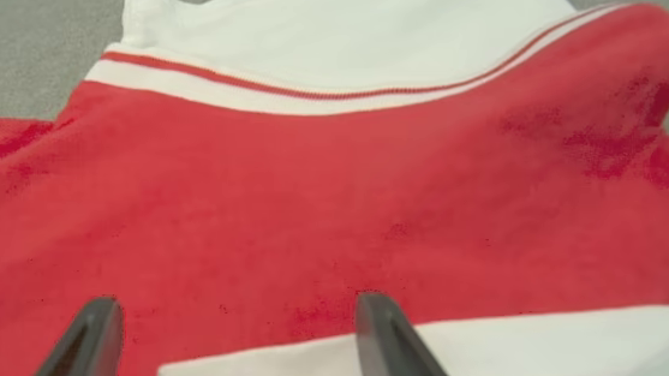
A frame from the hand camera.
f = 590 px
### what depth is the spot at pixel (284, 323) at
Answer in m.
0.127

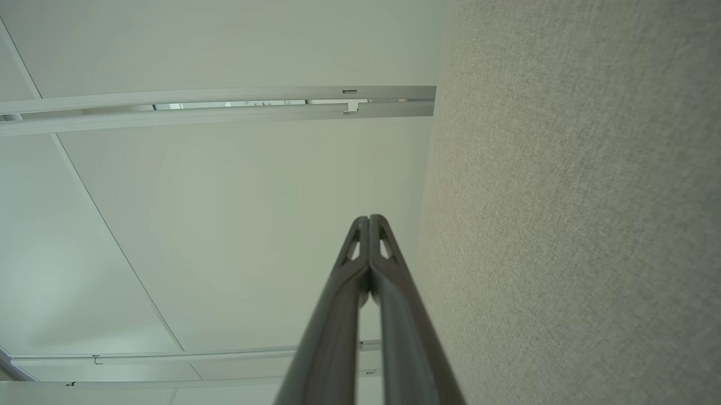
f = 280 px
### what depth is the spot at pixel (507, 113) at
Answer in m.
0.214

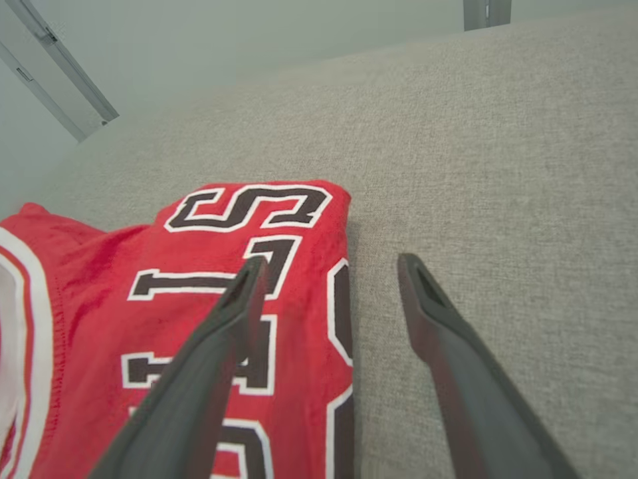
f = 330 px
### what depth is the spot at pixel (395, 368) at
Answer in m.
0.128

